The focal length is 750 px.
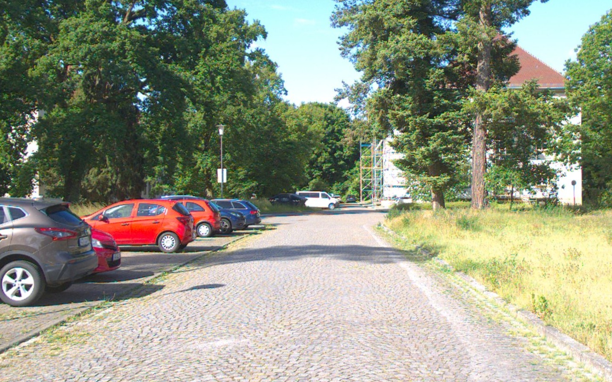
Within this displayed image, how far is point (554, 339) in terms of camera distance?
26.9ft

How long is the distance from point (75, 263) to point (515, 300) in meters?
6.74

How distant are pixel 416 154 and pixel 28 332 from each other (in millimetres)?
35870

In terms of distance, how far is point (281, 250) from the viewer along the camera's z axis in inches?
866

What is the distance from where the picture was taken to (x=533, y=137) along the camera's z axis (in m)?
44.6

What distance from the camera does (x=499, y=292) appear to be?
38.5 feet

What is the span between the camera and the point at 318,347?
7934mm

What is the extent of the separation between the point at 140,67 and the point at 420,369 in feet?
147

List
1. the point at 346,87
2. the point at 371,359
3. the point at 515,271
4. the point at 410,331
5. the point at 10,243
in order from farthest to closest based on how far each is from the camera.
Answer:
the point at 346,87
the point at 515,271
the point at 10,243
the point at 410,331
the point at 371,359

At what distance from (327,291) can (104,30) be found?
132 feet

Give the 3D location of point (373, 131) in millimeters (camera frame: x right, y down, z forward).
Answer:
(4123, -3461, 46059)

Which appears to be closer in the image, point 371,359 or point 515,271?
point 371,359

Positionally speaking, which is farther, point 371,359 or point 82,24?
point 82,24

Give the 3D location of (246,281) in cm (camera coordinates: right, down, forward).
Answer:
(-108, 157, 1376)

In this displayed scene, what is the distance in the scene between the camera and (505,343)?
8148 mm

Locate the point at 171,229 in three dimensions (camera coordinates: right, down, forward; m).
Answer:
(-3.87, 1.06, 22.12)

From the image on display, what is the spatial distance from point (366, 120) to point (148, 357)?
134 ft

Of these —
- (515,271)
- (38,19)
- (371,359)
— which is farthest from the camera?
(38,19)

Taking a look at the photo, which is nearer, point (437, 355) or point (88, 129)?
point (437, 355)

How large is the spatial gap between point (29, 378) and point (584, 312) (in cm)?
624

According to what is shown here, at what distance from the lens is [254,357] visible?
7.37 meters

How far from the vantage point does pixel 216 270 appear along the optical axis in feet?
54.8

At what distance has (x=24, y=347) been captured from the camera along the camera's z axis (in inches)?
347
